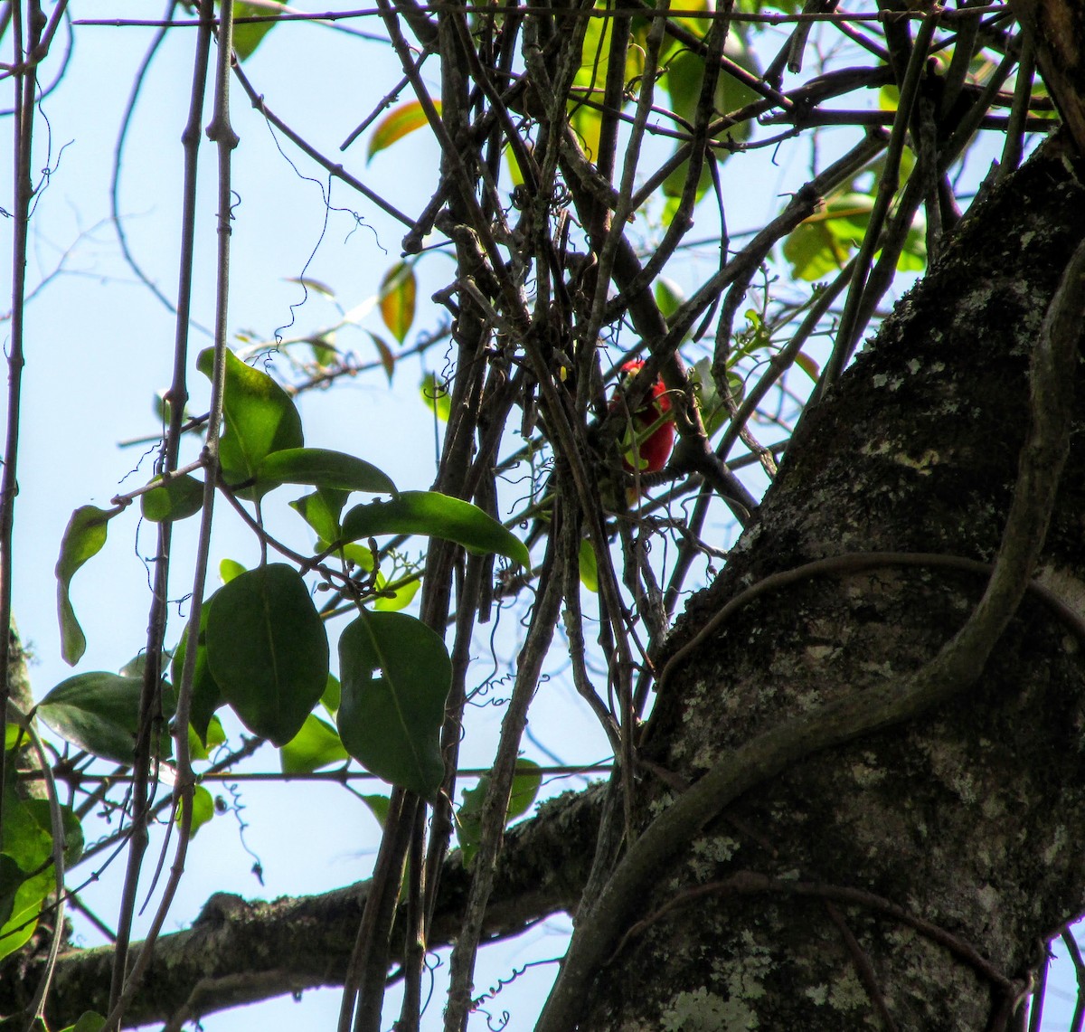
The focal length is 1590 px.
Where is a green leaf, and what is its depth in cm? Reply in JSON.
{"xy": [434, 523], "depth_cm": 62.4}
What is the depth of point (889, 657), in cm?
53.0
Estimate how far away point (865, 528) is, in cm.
55.1
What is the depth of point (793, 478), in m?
0.581
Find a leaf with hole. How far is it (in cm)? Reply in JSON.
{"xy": [394, 698], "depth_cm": 62.4}
